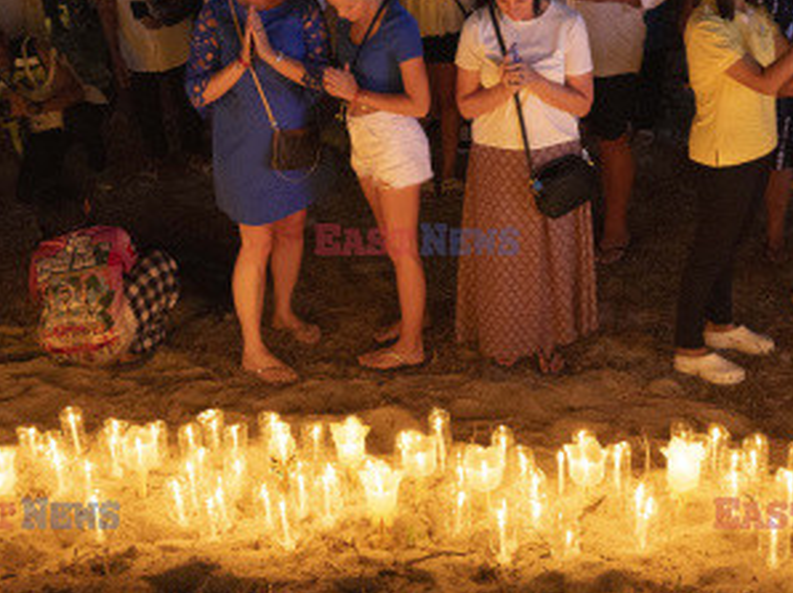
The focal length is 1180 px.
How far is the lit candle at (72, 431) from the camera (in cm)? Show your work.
Endpoints: (69, 406), (78, 455)
Real size ~ 20.6 cm
Size in the image = sqrt((78 - 69)**2 + (455 - 406)**2) = 50 px
Distance = focal length * real size / size in the image = 1180 * 20.6 / 50 = 486.2 cm
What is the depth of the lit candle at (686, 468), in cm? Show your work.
Endpoints: (683, 437), (683, 494)
Real size ~ 20.9 cm
Size in the image = 494 - 437 = 57 px
Distance = focal length * real size / size in the image = 1180 * 20.9 / 57 = 432.7 cm
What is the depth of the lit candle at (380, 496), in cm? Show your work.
Endpoints: (381, 460), (378, 525)
Real size ~ 23.2 cm
Size in the image = sqrt((381 - 378)**2 + (525 - 460)**2) = 65 px
Distance = focal length * real size / size in the image = 1180 * 23.2 / 65 = 421.2 cm
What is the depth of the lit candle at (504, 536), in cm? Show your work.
Endpoints: (504, 498), (507, 567)
Real size ~ 23.4 cm
Size in the image = sqrt((507 - 504)**2 + (567 - 498)**2) = 69 px
Distance = focal length * real size / size in the image = 1180 * 23.4 / 69 = 400.2 cm
